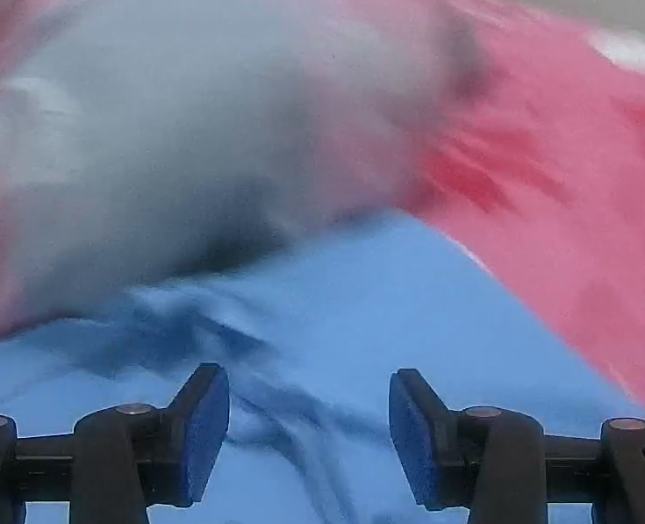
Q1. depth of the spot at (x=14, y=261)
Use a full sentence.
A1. In camera coordinates, the spot at (x=14, y=261) has a depth of 22.6cm.

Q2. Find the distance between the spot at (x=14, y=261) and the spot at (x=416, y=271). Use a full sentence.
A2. The distance from the spot at (x=14, y=261) to the spot at (x=416, y=271) is 16.6cm.

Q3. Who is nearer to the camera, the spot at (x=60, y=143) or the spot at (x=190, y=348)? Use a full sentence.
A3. Weighing the spot at (x=60, y=143) against the spot at (x=190, y=348) for camera distance, the nearer is the spot at (x=60, y=143).

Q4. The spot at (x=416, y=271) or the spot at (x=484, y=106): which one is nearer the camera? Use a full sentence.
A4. Checking the spot at (x=416, y=271) against the spot at (x=484, y=106), the one with less depth is the spot at (x=416, y=271).

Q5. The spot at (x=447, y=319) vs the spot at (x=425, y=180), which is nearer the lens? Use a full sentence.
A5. Looking at the spot at (x=447, y=319) and the spot at (x=425, y=180), the camera sits closer to the spot at (x=447, y=319).

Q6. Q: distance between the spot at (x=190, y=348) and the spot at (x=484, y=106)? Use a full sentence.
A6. Going straight from the spot at (x=190, y=348) to the spot at (x=484, y=106) covers 30.8cm.

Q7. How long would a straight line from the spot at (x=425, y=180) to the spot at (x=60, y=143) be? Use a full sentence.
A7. A string stretched from the spot at (x=425, y=180) to the spot at (x=60, y=143) would measure 22.0cm.

